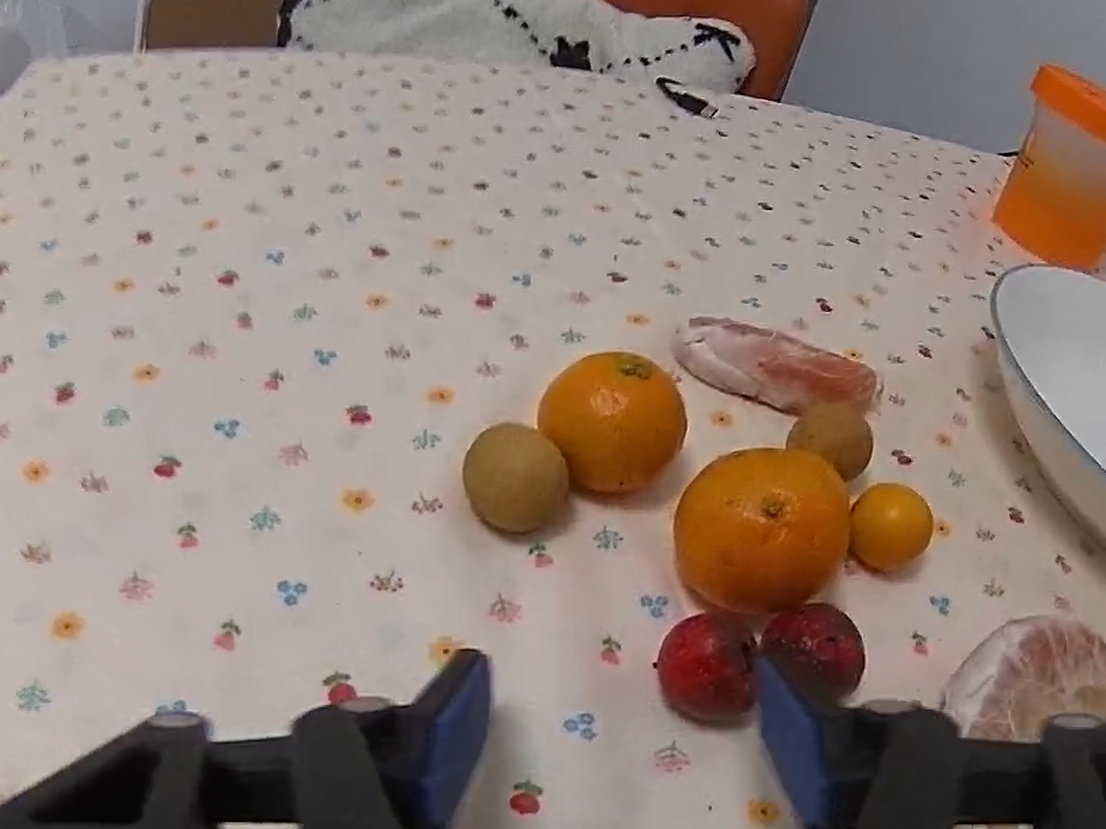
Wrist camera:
- If the gripper were directly over the round tan-brown fruit at (511,466) but should be over the small red fruit at (705,660), which way should it shift to correct the error, right or left?
Options: left | right
- right
- Trimming the picture from its left side, which would disappear sooner: the small red fruit at (705,660) or the round tan-brown fruit at (511,466)?
Options: the small red fruit | the round tan-brown fruit
- the round tan-brown fruit
